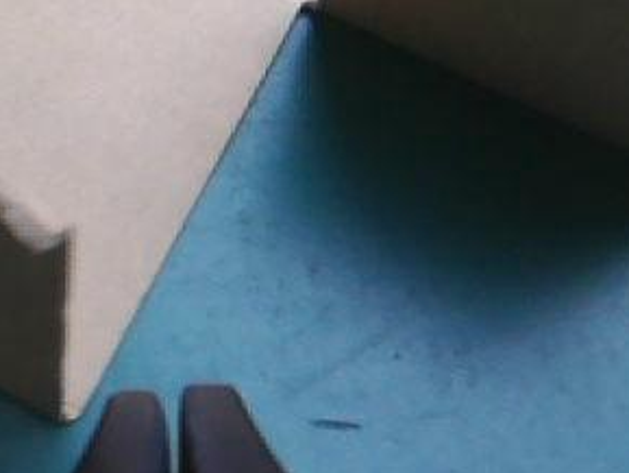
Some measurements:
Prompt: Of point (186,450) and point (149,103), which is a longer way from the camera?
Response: point (149,103)

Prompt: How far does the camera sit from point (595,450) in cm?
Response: 22.3 cm

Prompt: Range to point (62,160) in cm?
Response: 21.6 cm

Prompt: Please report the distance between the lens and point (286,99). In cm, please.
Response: 23.0 cm

